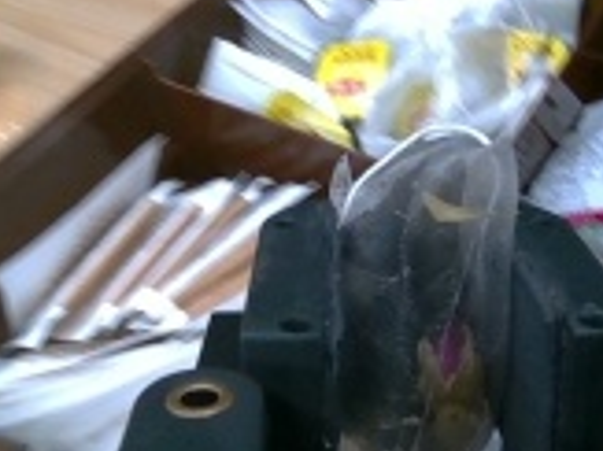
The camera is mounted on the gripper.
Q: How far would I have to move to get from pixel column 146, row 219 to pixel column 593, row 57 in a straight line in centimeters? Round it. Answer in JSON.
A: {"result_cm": 18}
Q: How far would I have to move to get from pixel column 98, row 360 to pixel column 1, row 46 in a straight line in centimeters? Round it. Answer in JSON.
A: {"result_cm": 24}
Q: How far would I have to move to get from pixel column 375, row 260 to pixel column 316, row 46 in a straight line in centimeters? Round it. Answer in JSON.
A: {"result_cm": 21}
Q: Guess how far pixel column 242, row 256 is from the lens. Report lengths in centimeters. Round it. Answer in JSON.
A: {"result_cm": 24}
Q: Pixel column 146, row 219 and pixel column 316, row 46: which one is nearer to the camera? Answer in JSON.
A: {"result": "pixel column 146, row 219"}
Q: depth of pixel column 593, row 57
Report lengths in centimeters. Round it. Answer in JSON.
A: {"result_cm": 30}
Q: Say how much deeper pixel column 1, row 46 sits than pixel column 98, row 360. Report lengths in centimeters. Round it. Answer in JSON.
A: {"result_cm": 18}
